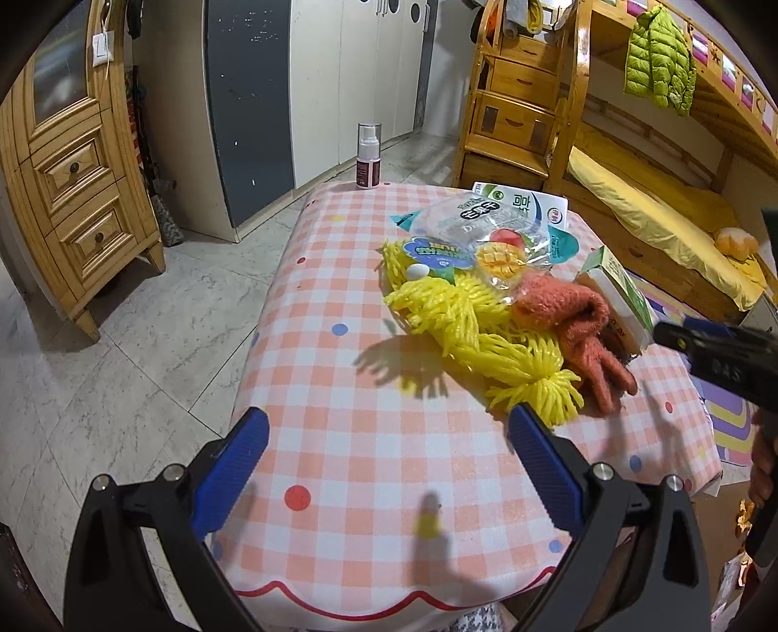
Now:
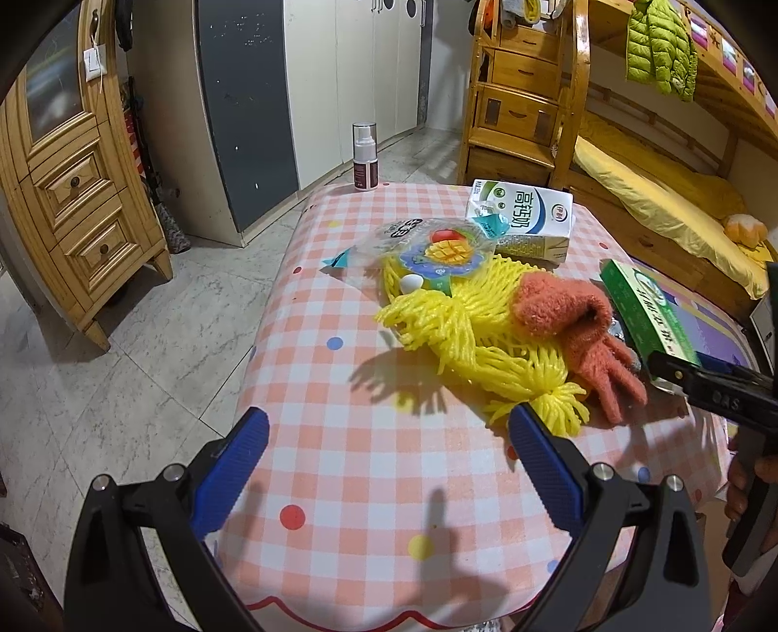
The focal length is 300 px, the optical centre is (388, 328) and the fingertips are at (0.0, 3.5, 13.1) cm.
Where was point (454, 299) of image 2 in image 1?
[458, 288]
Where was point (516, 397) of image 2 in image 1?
[515, 382]
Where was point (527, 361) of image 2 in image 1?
[526, 348]
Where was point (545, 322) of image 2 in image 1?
[550, 311]
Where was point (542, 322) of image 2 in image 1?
[548, 311]
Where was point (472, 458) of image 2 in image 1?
[474, 440]
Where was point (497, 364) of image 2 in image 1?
[498, 350]
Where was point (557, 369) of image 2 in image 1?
[555, 356]
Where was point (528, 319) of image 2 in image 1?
[535, 306]
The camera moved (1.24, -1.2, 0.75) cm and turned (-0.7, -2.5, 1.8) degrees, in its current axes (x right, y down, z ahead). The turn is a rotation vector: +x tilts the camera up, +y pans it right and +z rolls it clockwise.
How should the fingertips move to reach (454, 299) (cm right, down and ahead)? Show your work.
In image 1: (458, 288)
Lens distortion: small
With the camera's turn undone = (458, 288) rotated by (0.7, 2.5, -1.8) degrees = (471, 281)
Disparity in y = 281 - 299 = -18 px
Pixels from centre = 281 - 328 = -47 px
Depth = (focal length * move down - pixels from centre * move ahead) / disparity = (300 * (-1.2) - (-47) * 0.75) / (-18) = (-360 - (-35.25)) / (-18) = -324.75 / (-18) = 18.0 cm
Right of the camera = (x - centre x) * depth / focal length = (454 - 388) * 18.0 / 300 = 4.0 cm
Down from the camera = (y - centre y) * depth / focal length = (299 - 328) * 18.0 / 300 = -1.7 cm
From the fingertips = (right, down, depth) - fingertips = (4.0, -1.7, 18.0) - (0.0, 3.5, 13.1) = (4.0, -5.2, 4.9) cm
Between the fingers? no
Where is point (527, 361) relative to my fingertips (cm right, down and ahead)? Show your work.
In image 1: (526, 348)
Lens distortion: too large to triangulate
Depth by eye: about 15.4 cm
Right of the camera: about 7.8 cm
Down from the camera: about 1.9 cm
From the fingertips = (right, down, depth) - fingertips = (7.8, 1.9, 15.4) - (0.0, 3.5, 13.1) = (7.8, -1.6, 2.3) cm
Between the fingers? no
